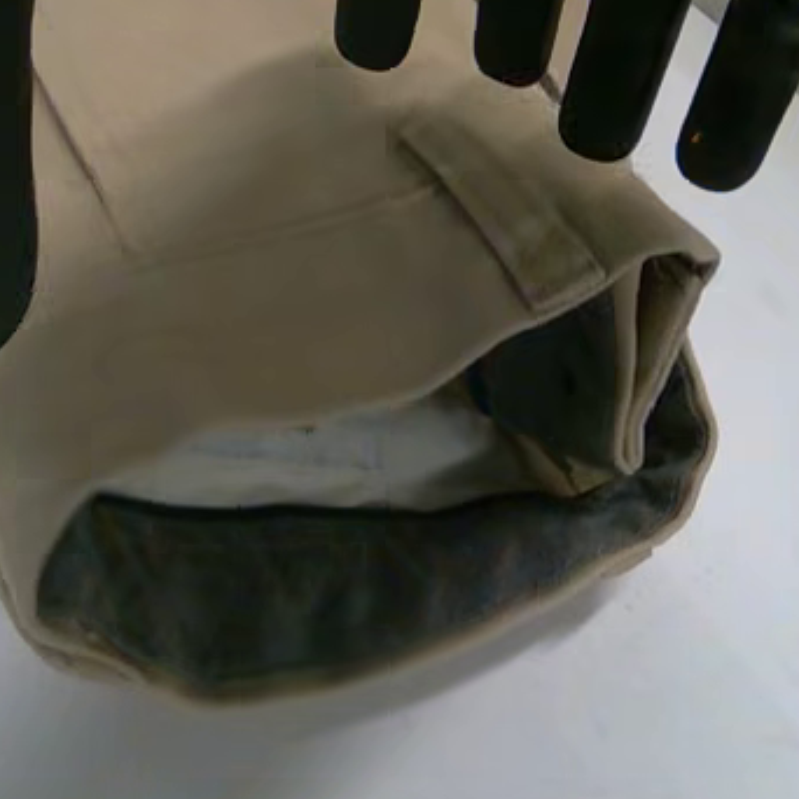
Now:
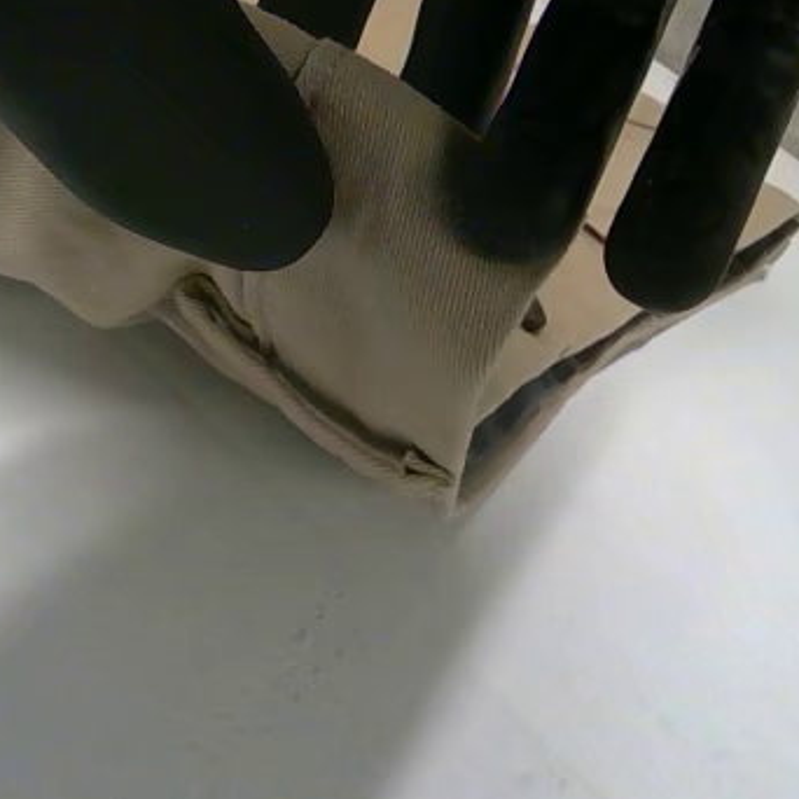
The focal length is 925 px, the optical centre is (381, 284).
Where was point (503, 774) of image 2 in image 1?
[760, 733]
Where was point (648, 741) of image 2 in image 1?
out of view
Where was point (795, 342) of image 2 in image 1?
out of view
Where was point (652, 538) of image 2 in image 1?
out of view
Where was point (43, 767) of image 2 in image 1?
[489, 653]
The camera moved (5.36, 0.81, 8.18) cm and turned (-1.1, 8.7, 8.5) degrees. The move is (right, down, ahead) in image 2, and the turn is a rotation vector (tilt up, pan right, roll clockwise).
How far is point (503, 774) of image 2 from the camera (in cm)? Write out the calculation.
Same point in image 1: (760, 733)
Lens distortion: small
Corrected for the turn = (760, 733) rotated by (1.1, -8.7, -8.5) degrees = (658, 641)
Parallax in x = 658 - 503 = 155 px
Pixels from centre = 658 - 381 = 277 px
Depth = (focal length * move right - pixels from centre * move ahead) / parallax = (925 * 5.36 - 277 * 8.18) / 155 = (4958 - 2265.86) / 155 = 2692.14 / 155 = 17.4 cm
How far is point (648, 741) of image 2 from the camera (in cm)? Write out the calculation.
Same point in image 1: out of view, so can't triangulate
Depth by eye ≈ 18.7 cm
